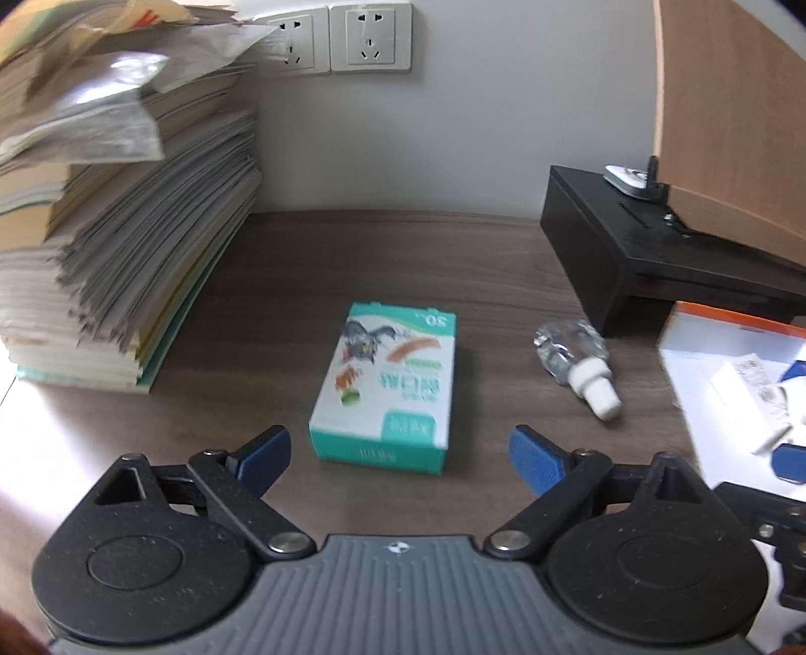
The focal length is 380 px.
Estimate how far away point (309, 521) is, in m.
0.178
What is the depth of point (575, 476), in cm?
8.4
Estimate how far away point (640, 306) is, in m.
0.306
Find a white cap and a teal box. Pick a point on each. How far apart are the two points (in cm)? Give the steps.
White cap: at (589, 378), depth ≈ 21.6 cm
Teal box: at (382, 410), depth ≈ 19.2 cm
Difference in the image plane ≈ 12.9 cm
Depth difference = 21.6 - 19.2 = 2.4 cm
Total distance = √(difference in the image plane² + depth difference²) = √(12.9² + 2.4²) = 13.1 cm
